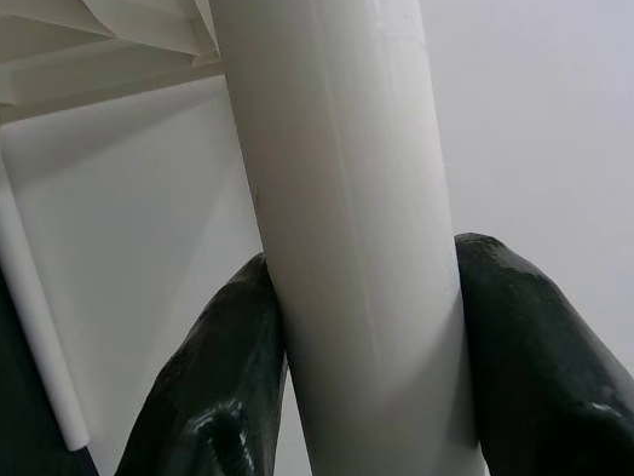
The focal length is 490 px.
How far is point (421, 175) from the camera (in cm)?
7.2
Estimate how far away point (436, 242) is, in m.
0.072
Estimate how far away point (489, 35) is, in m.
0.431
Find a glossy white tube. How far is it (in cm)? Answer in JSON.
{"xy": [318, 26], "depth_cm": 6.7}
